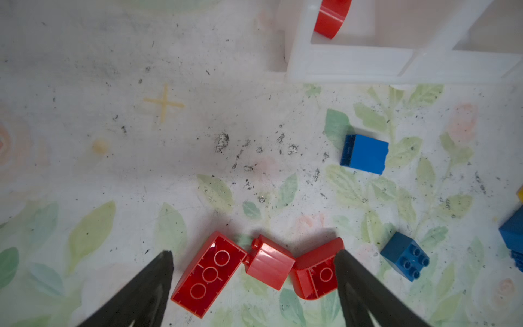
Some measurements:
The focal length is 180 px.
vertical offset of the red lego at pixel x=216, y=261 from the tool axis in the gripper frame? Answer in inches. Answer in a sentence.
Move the gripper 2.2 inches down.
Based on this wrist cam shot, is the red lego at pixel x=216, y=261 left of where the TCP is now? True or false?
true
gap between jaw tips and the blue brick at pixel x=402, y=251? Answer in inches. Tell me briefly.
approx 7.2 inches
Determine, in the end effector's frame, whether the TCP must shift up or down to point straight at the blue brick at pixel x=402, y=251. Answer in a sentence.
Go down.
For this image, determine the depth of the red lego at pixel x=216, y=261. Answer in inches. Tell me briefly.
Depth: 6.1 inches.
